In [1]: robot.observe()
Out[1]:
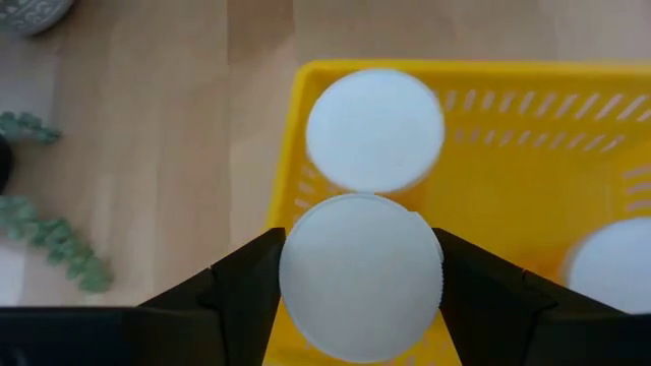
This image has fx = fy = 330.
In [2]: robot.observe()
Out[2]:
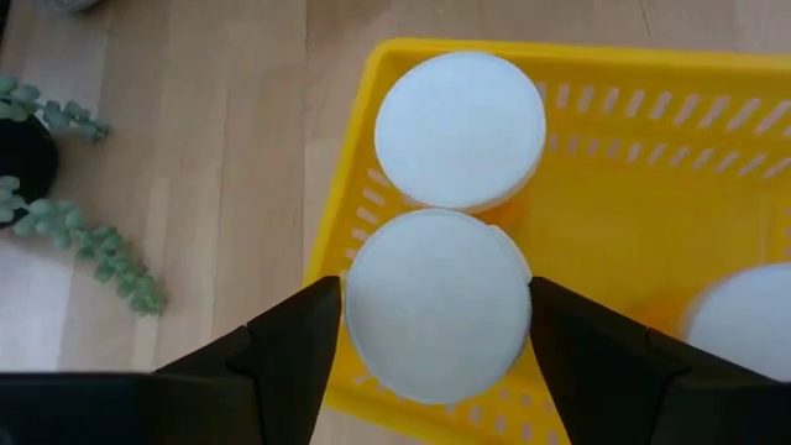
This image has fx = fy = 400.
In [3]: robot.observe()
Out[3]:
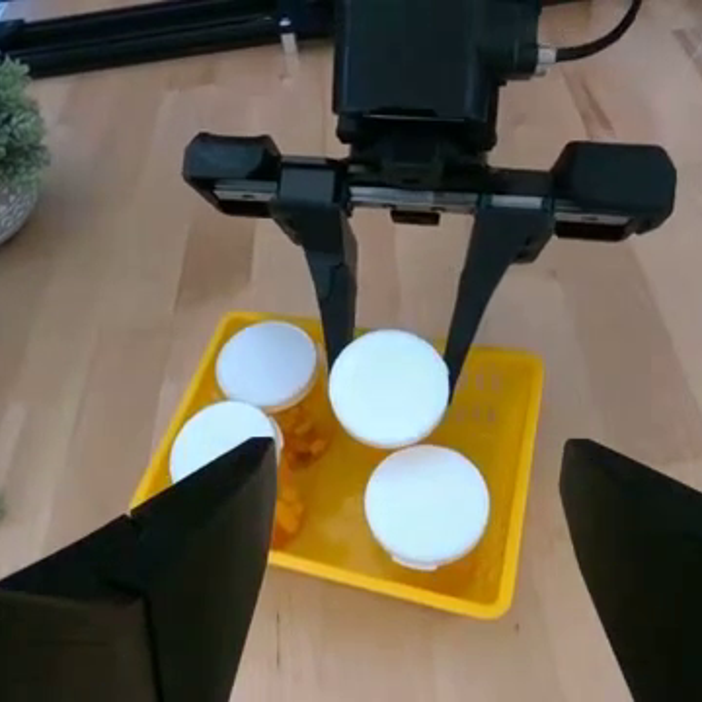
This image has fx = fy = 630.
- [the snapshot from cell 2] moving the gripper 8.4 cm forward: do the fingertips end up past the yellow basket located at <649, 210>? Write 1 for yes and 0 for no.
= 1
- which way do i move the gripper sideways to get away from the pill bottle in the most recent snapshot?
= right
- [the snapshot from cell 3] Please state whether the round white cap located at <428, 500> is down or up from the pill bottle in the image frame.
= down
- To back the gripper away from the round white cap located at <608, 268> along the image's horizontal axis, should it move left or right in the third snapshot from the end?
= left
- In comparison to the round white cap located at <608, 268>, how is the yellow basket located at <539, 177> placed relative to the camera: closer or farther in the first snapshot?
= farther
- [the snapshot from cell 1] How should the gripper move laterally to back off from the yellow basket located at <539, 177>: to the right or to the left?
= left
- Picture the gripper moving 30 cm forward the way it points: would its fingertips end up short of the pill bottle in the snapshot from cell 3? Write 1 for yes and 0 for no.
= 0
